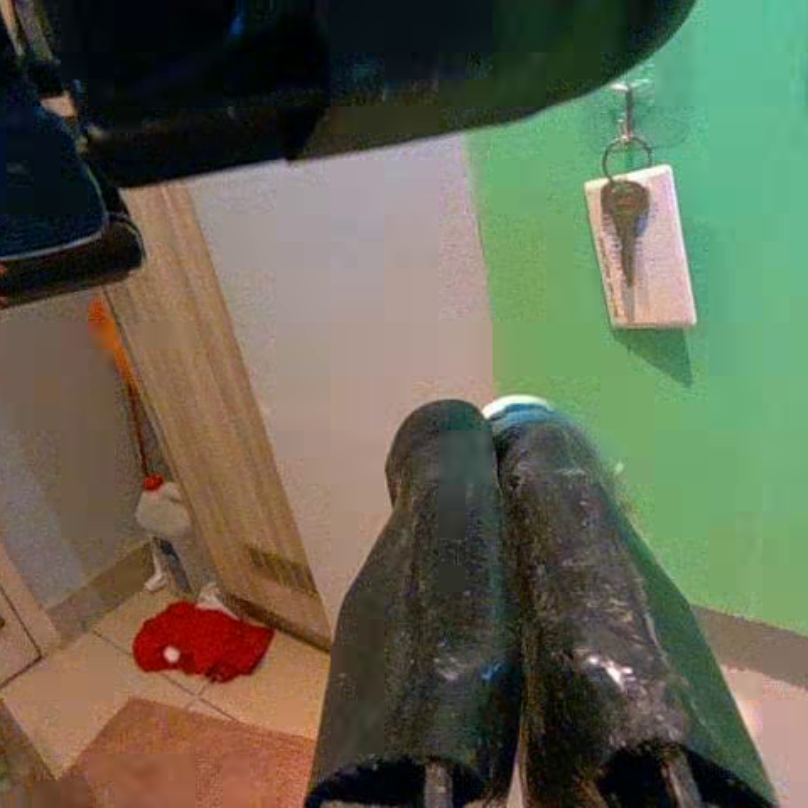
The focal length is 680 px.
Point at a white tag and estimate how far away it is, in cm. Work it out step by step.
Pixel: (658, 302)
Opposite edges: (598, 259), (683, 245)
Apparent span = sqrt((683 - 598)^2 + (259 - 245)^2) = 86 px
Real span: about 4.5 cm
Distance = focal length * real span / apparent span = 680 * 4.5 / 86 = 35.6 cm
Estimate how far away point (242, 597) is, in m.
1.146
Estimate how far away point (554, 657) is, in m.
0.058
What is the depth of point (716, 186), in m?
0.315
